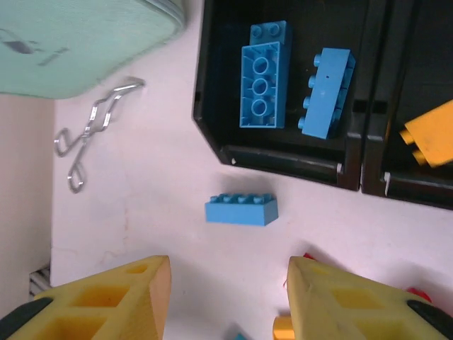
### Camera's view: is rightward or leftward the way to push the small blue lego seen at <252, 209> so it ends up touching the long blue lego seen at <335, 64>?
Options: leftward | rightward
rightward

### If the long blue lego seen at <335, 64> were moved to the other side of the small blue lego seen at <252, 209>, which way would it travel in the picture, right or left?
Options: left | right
left

